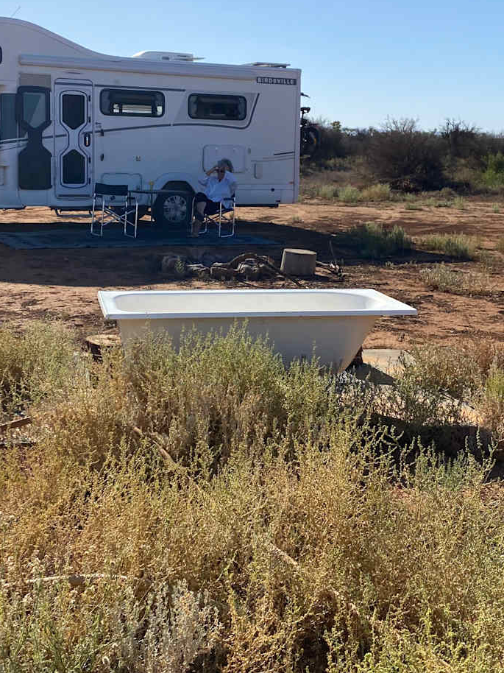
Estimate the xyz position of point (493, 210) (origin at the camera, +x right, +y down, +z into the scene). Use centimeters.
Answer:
(676, -353, 2269)

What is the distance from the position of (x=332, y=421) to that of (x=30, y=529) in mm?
1879

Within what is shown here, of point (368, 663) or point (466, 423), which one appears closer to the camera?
point (368, 663)

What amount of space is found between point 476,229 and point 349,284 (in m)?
8.66

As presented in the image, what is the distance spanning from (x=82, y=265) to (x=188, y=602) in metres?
8.91

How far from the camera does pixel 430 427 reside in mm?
5188

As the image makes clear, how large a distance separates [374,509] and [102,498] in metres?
1.10

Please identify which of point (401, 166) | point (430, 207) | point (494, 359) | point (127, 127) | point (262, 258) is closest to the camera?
point (494, 359)

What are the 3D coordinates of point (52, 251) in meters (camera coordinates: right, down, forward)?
(-2.99, -1.28, 12.10)

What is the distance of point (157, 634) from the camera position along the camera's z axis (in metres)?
2.78

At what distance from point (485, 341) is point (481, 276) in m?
4.23

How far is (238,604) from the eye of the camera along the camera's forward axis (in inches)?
115

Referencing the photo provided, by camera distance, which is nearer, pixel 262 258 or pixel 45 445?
pixel 45 445

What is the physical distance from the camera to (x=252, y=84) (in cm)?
1451

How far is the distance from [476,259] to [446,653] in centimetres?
1107

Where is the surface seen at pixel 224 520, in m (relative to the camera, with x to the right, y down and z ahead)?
(-0.11, 0.69, 3.19)

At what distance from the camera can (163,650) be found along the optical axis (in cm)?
269

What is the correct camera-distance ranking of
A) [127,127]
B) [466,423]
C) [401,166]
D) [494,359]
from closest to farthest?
[466,423] → [494,359] → [127,127] → [401,166]

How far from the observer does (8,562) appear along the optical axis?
2.88m

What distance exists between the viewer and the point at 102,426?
439cm

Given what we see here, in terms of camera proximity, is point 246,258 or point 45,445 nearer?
point 45,445

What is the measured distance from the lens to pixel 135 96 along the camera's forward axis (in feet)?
45.0

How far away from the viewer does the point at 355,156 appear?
37047 mm
